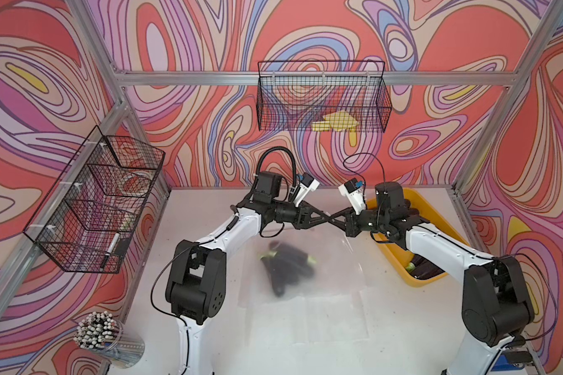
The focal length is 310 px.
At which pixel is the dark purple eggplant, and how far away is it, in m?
(277, 263), 0.957 m
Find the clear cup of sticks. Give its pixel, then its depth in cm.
(101, 331), 69.5 cm
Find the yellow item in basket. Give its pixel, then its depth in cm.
(337, 121), 92.8 cm
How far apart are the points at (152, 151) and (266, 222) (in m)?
0.409
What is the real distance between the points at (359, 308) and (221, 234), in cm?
51.4
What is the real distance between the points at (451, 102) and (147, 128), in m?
1.018
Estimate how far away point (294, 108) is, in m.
1.022
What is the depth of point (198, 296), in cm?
54.4
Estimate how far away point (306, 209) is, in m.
0.812
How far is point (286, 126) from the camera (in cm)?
106.3
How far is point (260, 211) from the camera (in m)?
0.708
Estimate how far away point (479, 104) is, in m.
0.997
